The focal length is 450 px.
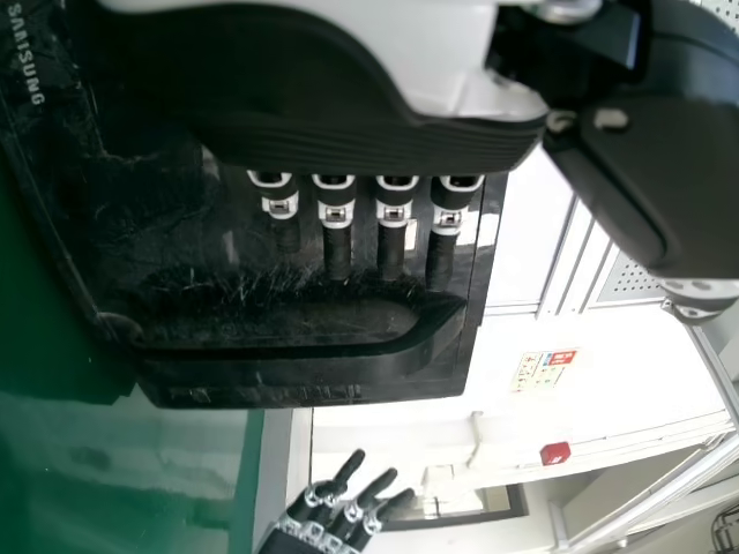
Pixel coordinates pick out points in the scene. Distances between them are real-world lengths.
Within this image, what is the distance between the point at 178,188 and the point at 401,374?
150mm

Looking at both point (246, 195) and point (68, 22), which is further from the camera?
point (246, 195)

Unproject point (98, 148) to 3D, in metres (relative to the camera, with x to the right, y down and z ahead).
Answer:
(-0.130, -0.054, 0.178)

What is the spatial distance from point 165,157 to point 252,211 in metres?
0.049

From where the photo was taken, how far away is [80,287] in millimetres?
230

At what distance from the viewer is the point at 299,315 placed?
25.6 cm

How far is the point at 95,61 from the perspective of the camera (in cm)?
15.3

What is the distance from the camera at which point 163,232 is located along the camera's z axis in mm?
212

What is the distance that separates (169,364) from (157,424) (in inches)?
7.61

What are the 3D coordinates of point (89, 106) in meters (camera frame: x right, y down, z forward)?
(-0.128, -0.070, 0.165)

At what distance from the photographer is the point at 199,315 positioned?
0.826 feet

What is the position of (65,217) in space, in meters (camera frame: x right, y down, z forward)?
(-0.165, -0.024, 0.199)

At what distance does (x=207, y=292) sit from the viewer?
0.790 ft

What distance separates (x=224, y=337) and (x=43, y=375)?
11.8 centimetres

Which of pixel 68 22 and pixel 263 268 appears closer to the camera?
pixel 68 22

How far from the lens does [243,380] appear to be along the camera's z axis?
0.764 feet

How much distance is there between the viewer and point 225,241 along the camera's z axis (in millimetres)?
220

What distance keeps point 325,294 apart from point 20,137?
7.15 inches

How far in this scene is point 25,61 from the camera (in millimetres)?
146

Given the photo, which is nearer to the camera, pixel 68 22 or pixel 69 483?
pixel 68 22

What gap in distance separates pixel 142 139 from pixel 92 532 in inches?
10.53
